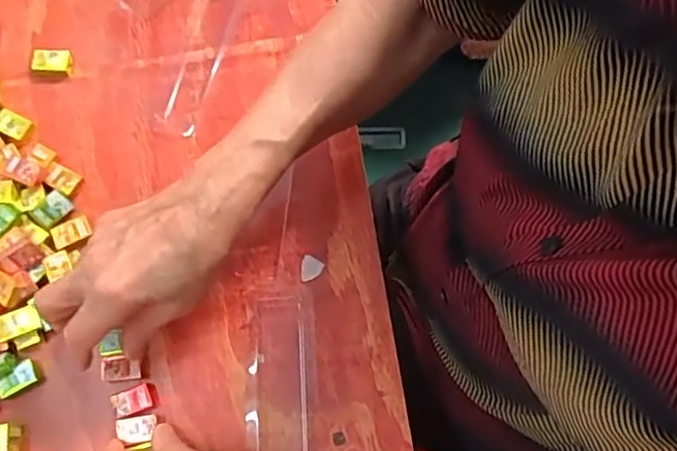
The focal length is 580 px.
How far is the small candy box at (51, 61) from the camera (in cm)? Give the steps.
Edges: (29, 62), (73, 63)
True span: about 3.3 cm
Span in the image = sqrt((73 - 29)^2 + (63 - 62)^2) = 44 px
Distance = focal length * true span / span in the image = 580 * 3.3 / 44 = 43.5 cm
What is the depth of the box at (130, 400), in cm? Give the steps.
Edges: (110, 404), (156, 395)
True span: about 3.0 cm
Span in the image = sqrt((156 - 110)^2 + (404 - 395)^2) = 47 px
Distance = focal length * true span / span in the image = 580 * 3.0 / 47 = 37.0 cm
